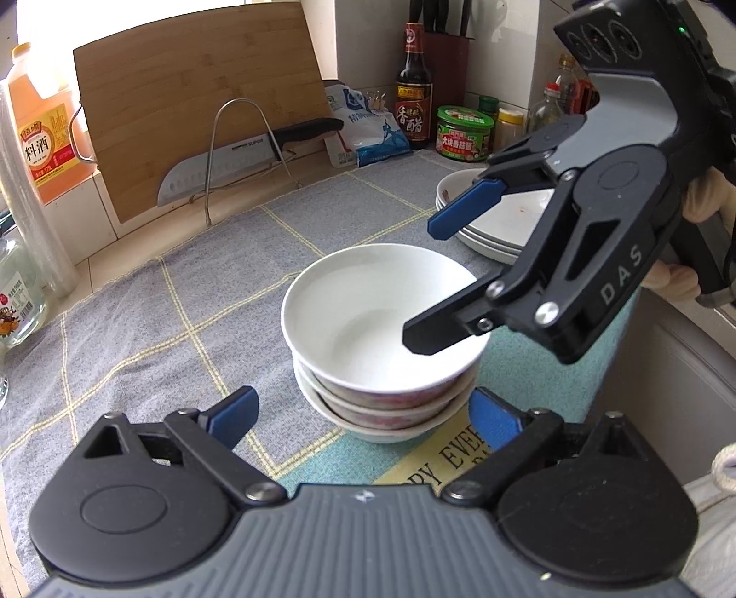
> Is distance camera to the spot at pixel (567, 198) smaller than 2 in?
1. No
2. Yes
1. No
> Depth reading at the spot at pixel (369, 237)?
1. 69.6 in
2. 6.9 in
3. 14.9 in
4. 32.2 in
3. 14.9 in
> depth from camera for the spot at pixel (506, 297)
1. 7.2 in
2. 2.2 in
3. 4.0 in
4. 13.0 in
3. 4.0 in
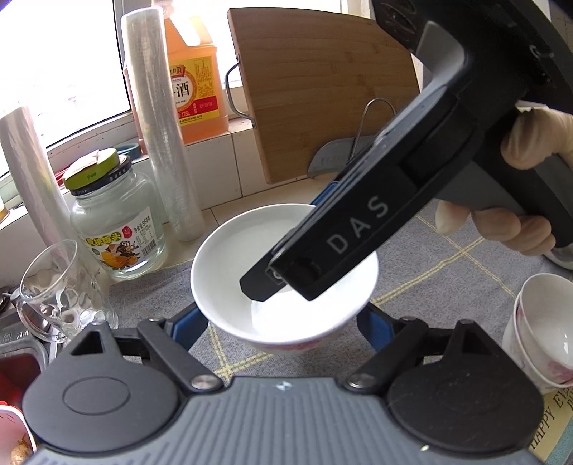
> Is distance camera to the spot at pixel (475, 339) smaller than 6 in?
1. No
2. Yes
2. Yes
> Depth reading at the spot at pixel (384, 384)?
1. 2.3 in
2. 4.7 in
1. 2.3 in
> depth from camera for the spot at pixel (330, 150)
1. 6.7 in
2. 13.7 in
2. 13.7 in
